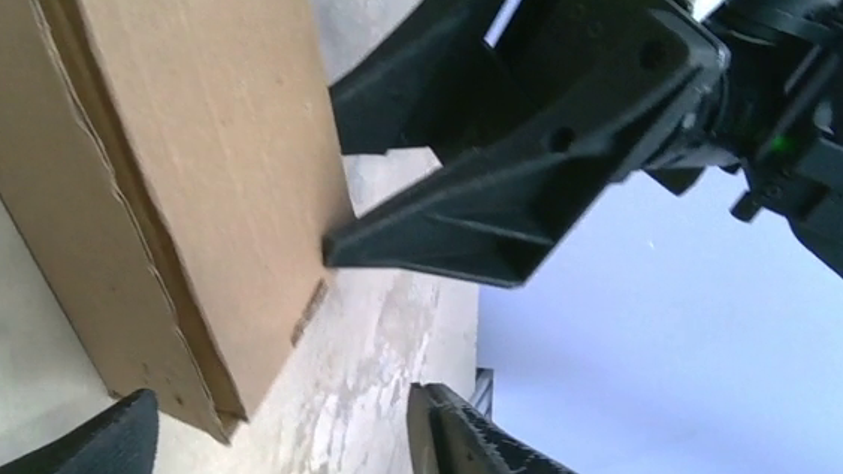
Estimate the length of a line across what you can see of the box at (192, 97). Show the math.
Physical size ≈ 9.8 cm
Opposite edges: (5, 202), (314, 29)
Apparent size = √((314 − 5)² + (202 − 29)²) = 354 px
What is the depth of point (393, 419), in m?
0.458
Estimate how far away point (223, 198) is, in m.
0.157
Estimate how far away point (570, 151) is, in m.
0.196
